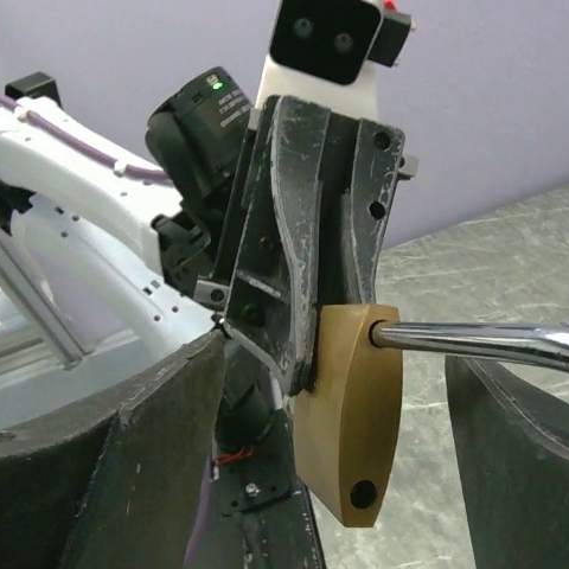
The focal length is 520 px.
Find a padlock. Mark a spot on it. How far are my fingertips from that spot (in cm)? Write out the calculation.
Where the fingertips would meet: at (333, 346), depth ≈ 14.9 cm
Padlock: at (351, 414), depth ≈ 13.3 cm
Ahead = object depth - fingertip depth = 13.3 - 14.9 = -1.6 cm
Right of the fingertips ≈ 0.5 cm
Down from the fingertips ≈ 1.5 cm
Straight-line distance = sqrt(ahead^2 + right^2 + down^2) = sqrt((-1.6)^2 + 0.5^2 + 1.5^2) = 2.2 cm
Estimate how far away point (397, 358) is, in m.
0.134
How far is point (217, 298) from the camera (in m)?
0.228
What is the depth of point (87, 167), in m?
0.374
